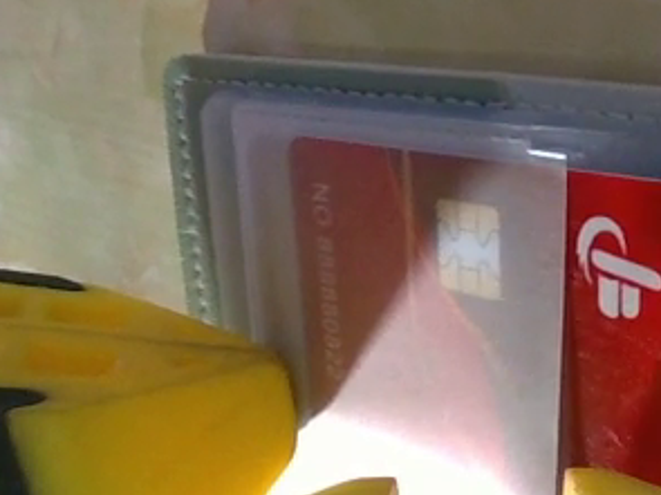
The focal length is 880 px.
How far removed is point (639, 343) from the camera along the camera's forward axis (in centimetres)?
8.8

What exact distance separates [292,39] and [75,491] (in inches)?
2.43

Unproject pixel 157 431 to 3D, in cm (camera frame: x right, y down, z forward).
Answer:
(-1.9, 2.1, 10.5)

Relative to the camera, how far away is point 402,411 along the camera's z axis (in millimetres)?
116

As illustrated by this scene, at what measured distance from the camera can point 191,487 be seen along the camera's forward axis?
110 mm

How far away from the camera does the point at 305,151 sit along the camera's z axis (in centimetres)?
11.4

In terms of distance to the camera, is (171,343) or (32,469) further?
(171,343)

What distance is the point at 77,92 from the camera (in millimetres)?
161

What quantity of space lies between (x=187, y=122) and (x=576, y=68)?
0.208 ft

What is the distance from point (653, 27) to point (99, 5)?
9.7cm

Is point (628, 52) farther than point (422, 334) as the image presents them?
No

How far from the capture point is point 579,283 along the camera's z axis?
9.1cm

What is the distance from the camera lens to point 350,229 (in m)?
0.112

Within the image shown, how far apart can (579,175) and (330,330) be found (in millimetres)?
45

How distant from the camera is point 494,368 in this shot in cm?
10.3

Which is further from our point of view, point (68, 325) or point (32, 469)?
point (68, 325)

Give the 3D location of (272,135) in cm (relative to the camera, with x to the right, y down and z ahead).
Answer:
(-0.7, -1.5, 11.8)

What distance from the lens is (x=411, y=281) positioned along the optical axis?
107 millimetres

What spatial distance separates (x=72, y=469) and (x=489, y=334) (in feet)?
0.154

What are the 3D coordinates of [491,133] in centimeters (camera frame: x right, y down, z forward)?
(1.8, -1.3, 9.4)
